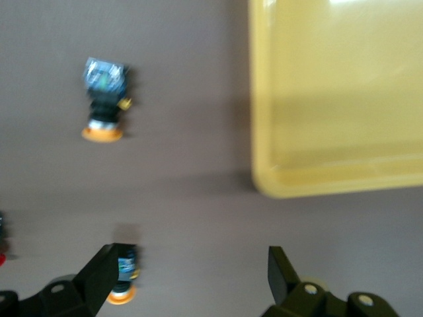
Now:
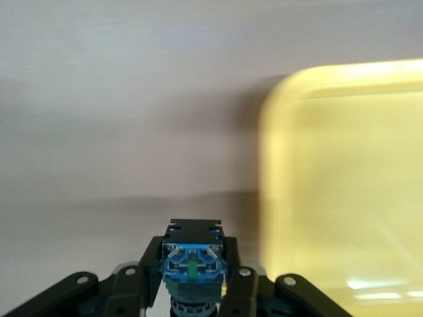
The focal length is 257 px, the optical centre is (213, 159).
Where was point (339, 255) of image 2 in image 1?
[311, 117]
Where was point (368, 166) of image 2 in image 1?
[333, 29]
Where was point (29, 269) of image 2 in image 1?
[47, 133]
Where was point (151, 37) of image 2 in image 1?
out of view
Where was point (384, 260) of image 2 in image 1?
[349, 122]
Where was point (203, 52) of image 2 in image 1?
out of view
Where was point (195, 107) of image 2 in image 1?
out of view
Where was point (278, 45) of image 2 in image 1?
out of view
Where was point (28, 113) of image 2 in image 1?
out of view
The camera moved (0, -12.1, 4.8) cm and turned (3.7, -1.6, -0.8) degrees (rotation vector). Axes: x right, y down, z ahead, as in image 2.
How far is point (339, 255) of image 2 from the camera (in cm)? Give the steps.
Same point in image 1: (311, 117)
Lens distortion: small
With the camera's turn undone = (311, 117) rotated by (-3.7, 1.6, 0.8) degrees = (319, 135)
Shift in y = 135 - 255 = -120 px
Pixels from centre = 135 - 159 = -24 px
Depth = (focal length * move down - pixels from centre * move ahead) / shift = (257 * (-12.1) - (-24) * 4.8) / (-120) = (-3109.7 - (-115.2)) / (-120) = -2994.5 / (-120) = 25.0 cm
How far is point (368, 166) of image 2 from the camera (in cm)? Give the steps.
Same point in image 1: (333, 29)
Lens distortion: small
With the camera's turn undone = (333, 29) rotated by (-3.7, 1.6, 0.8) degrees = (340, 49)
Shift in y = 49 - 166 = -117 px
Pixels from centre = 49 - 159 = -110 px
Depth = (focal length * move down - pixels from centre * move ahead) / shift = (257 * (-12.1) - (-110) * 4.8) / (-117) = (-3109.7 - (-528)) / (-117) = -2581.7 / (-117) = 22.1 cm
